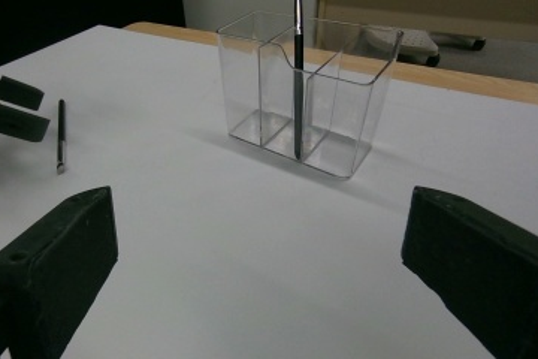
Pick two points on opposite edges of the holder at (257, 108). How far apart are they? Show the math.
True size ≈ 12.7 cm
Opposite edges: (224, 84), (381, 104)
Size in pixels = √((381 − 224)² + (104 − 84)²) = 158 px
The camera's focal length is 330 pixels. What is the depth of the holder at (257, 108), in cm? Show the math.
Distance = focal length × true size / size in pixels = 330 × 12.7 / 158 = 26.5 cm
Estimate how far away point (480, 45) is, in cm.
171.5
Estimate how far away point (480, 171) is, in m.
0.261
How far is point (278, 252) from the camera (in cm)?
22.1
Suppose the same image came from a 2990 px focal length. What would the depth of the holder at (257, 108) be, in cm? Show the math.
Distance = focal length × true size / size in pixels = 2990 × 12.7 / 158 = 240.3 cm
